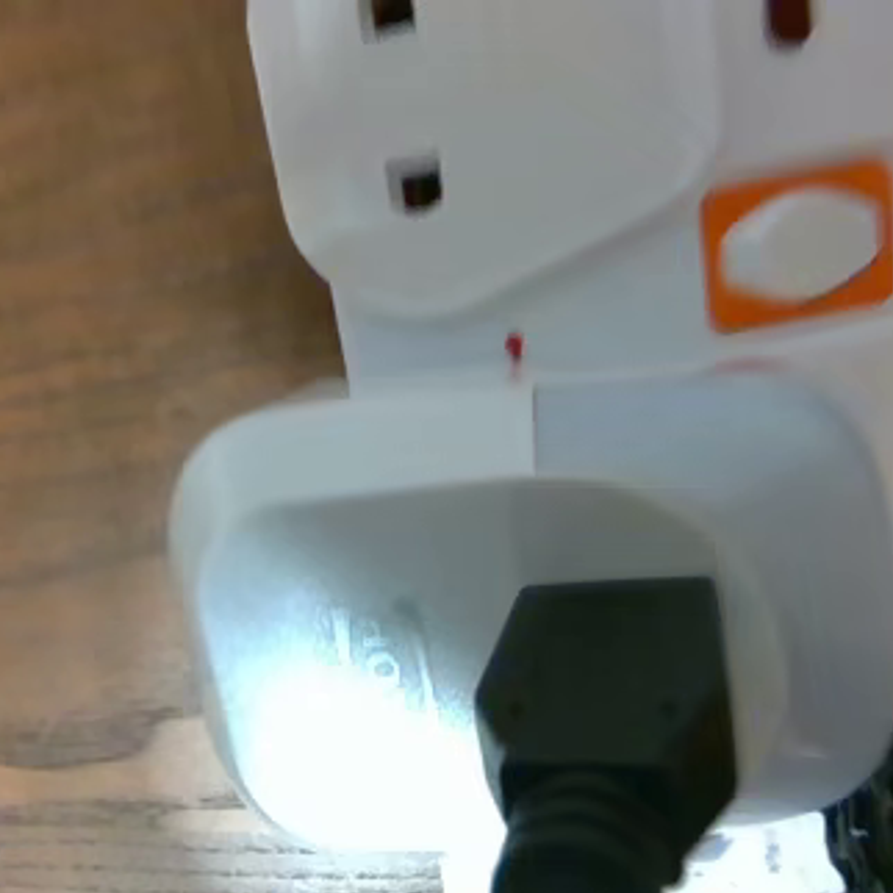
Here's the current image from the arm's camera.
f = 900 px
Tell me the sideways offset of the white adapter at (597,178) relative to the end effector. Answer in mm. right by 26
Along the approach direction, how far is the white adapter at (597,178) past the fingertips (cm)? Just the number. 2.9
